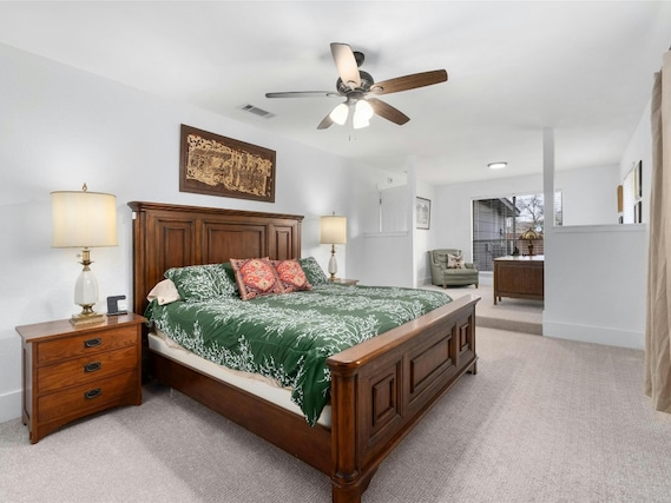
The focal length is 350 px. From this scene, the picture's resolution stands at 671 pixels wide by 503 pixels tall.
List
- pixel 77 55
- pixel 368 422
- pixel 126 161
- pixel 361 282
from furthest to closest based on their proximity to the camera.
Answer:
pixel 361 282, pixel 126 161, pixel 77 55, pixel 368 422

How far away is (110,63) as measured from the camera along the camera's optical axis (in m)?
2.56

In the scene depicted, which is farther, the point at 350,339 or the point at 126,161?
the point at 126,161

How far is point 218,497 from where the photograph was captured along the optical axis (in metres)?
1.57

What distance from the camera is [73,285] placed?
8.56 ft

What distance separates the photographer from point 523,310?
5.02 m

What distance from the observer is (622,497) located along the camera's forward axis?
5.08 feet

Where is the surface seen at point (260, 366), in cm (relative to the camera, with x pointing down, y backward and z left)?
(61, -182, 40)

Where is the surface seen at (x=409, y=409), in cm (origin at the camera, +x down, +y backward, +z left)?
(88, -193, -41)

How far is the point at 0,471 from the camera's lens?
69.2 inches

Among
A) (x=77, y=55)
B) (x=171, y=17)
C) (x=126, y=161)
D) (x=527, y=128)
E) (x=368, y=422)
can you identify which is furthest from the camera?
(x=527, y=128)

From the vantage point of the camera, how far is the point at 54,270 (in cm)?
252

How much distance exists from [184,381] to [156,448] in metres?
0.53

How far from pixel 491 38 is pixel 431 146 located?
2.53 meters

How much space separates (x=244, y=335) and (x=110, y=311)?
1.35 m

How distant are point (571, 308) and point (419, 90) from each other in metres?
3.03

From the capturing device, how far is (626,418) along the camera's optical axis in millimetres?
2213

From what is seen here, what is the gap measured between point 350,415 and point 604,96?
372 cm

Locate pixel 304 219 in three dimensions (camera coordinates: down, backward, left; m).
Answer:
(-0.42, -4.63, 0.41)

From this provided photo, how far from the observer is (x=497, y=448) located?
75.6 inches

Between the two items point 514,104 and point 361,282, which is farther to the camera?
point 361,282

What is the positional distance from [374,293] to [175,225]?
6.25 feet

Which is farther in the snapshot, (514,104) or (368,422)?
(514,104)
